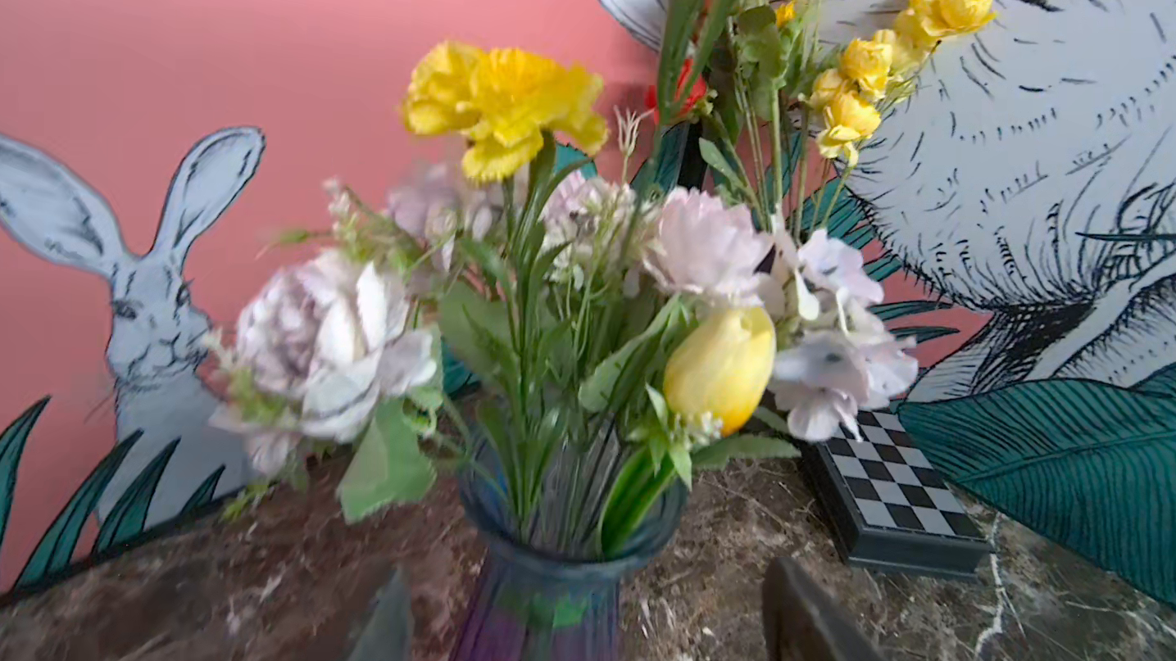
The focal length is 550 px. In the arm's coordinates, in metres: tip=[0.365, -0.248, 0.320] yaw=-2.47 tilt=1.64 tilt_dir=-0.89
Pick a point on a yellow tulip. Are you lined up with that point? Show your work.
Yellow tulip: pixel (719, 376)
Spot straight below the gripper: below the image
Offset right in the image ≈ 0.047 m
Offset up in the image ≈ 0.087 m
Image right, in the arm's axes = (cos(yaw), sin(yaw)) = (cos(-2.47), sin(-2.47)) = (-0.783, -0.622)
Image up, in the arm's axes = (-sin(yaw), cos(yaw)) = (0.622, -0.783)
Move = offset right × image right + offset up × image up = 0.047 × (-0.783, -0.622) + 0.087 × (0.622, -0.783) = (0.017, -0.097) m
Goal = tip + move = (0.365, -0.248) + (0.017, -0.097) = (0.382, -0.345) m
Distance to move = √(0.017² + (-0.097)²) = 0.098 m
Lined up (within 0.02 m)? 0.098 ≥ 0.02, so no
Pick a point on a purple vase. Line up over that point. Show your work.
Purple vase: pixel (531, 654)
Spot straight below the gripper: below the image
Offset right in the image ≈ -0.003 m
Offset up in the image ≈ 0.099 m
Image right, in the arm's axes = (cos(yaw), sin(yaw)) = (cos(-2.47), sin(-2.47)) = (-0.783, -0.622)
Image up, in the arm's axes = (-sin(yaw), cos(yaw)) = (0.622, -0.783)
Move = offset right × image right + offset up × image up = -0.003 × (-0.783, -0.622) + 0.099 × (0.622, -0.783) = (0.064, -0.076) m
Goal = tip + move = (0.365, -0.248) + (0.064, -0.076) = (0.429, -0.324) m
Distance to move = √(0.064² + (-0.076)²) = 0.099 m
Lined up before the move (within 0.02 m)? 0.099 ≥ 0.02, so no
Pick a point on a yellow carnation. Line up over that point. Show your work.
Yellow carnation: pixel (502, 106)
Spot straight below the gripper: below the image
Offset right in the image ≈ -0.032 m
Offset up in the image ≈ 0.109 m
Image right, in the arm's axes = (cos(yaw), sin(yaw)) = (cos(-2.47), sin(-2.47)) = (-0.783, -0.622)
Image up, in the arm's axes = (-sin(yaw), cos(yaw)) = (0.622, -0.783)
Move = offset right × image right + offset up × image up = -0.032 × (-0.783, -0.622) + 0.109 × (0.622, -0.783) = (0.093, -0.065) m
Goal = tip + move = (0.365, -0.248) + (0.093, -0.065) = (0.458, -0.313) m
Distance to move = √(0.093² + (-0.065)²) = 0.113 m
Lined up before the move (within 0.02 m)? 0.113 ≥ 0.02, so no
